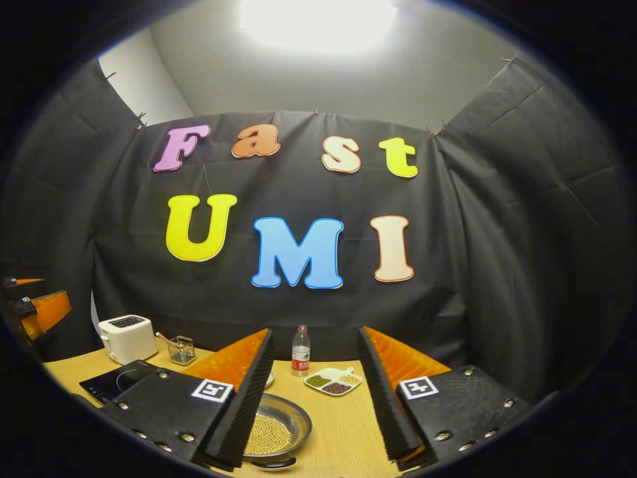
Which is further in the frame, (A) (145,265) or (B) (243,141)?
(B) (243,141)

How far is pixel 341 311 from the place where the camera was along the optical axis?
776 millimetres

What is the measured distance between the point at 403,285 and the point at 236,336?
719 millimetres

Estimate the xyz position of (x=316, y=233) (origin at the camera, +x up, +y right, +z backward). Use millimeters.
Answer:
(25, -6, -838)

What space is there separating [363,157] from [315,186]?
30.9cm

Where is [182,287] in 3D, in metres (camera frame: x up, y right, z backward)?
(-0.231, -0.576, -0.744)

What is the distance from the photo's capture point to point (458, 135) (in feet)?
2.50

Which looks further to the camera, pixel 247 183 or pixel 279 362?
pixel 247 183

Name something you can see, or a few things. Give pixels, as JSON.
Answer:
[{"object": "pot", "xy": [275, 433]}]

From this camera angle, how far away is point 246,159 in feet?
2.98

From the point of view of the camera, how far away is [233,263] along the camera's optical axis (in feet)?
2.60

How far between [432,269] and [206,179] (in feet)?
3.68

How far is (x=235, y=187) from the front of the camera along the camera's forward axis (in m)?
0.87

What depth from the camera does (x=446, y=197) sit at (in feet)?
2.73

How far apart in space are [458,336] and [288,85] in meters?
2.68

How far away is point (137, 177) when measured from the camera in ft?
2.59

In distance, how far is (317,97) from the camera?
6.048 ft

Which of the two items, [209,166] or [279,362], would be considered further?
[209,166]
